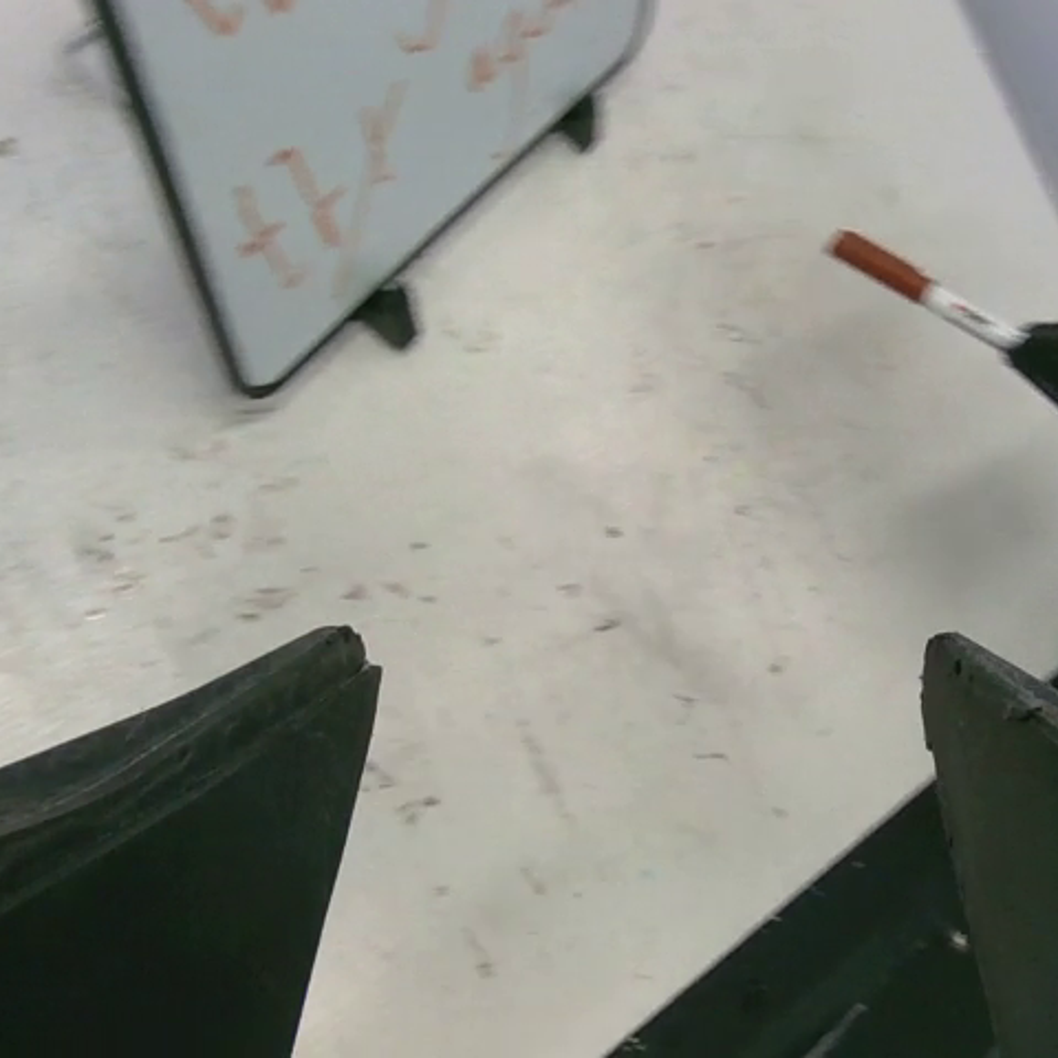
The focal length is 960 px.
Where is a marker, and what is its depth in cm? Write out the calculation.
Position in the image: (856, 252)
Opposite edges: (835, 238), (1018, 343)
Size in the image = √((1018 - 835)² + (343 - 238)²) = 211 px
Real size ≈ 7.9 cm
Depth = focal length × real size / size in the image = 960 × 7.9 / 211 = 35.9 cm
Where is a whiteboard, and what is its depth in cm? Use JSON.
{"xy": [338, 115], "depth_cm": 31.0}
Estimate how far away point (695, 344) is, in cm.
50.0
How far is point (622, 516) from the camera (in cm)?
45.4
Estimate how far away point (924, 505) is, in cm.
56.5
